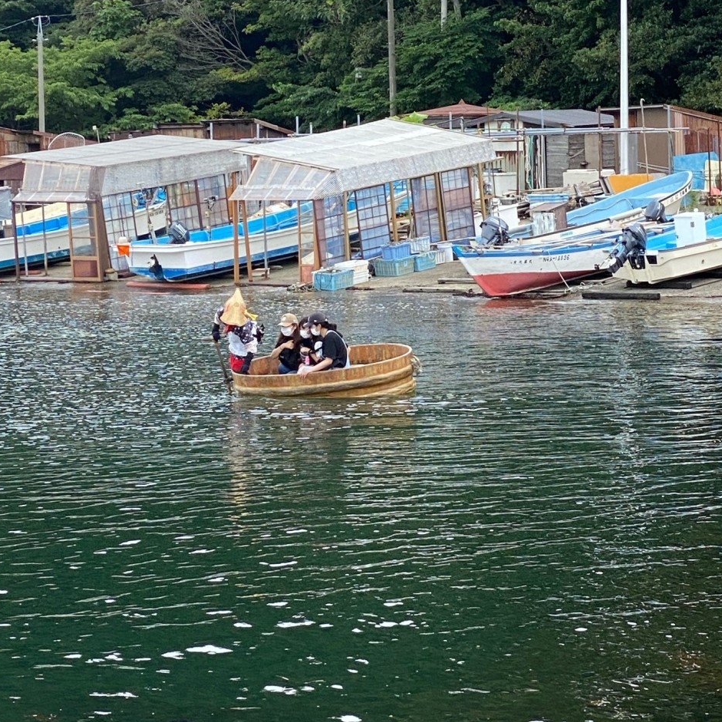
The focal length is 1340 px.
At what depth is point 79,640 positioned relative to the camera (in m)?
12.4

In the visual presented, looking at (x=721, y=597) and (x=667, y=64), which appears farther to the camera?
(x=667, y=64)

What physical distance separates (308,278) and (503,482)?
2433 centimetres

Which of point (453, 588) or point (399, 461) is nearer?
point (453, 588)

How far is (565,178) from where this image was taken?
173 ft

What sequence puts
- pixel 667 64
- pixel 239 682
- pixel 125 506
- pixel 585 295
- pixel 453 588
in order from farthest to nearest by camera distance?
pixel 667 64
pixel 585 295
pixel 125 506
pixel 453 588
pixel 239 682

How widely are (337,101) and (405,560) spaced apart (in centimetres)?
5976

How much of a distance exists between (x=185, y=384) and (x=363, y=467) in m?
7.44

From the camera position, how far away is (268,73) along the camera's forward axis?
7722 cm

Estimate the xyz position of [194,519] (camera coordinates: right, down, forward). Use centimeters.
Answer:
(-198, 189, 1597)

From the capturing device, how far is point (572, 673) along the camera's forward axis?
11235mm

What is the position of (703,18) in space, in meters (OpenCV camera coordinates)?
(15.94, -15.94, 62.30)

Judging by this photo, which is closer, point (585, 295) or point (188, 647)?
point (188, 647)

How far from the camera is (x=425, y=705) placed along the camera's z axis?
10.8 meters

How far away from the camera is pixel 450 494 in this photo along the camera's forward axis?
16.7 m

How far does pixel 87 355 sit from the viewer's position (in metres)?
28.7

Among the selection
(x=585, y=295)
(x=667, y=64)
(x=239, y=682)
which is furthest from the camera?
(x=667, y=64)

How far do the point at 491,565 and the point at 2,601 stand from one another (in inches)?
197

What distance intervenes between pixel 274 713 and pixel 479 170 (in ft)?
123

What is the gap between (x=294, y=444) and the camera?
19.8 meters

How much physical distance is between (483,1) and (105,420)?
183 feet

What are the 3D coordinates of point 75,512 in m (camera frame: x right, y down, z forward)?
(-3.49, 1.86, 16.39)

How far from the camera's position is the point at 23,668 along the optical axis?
11.8m
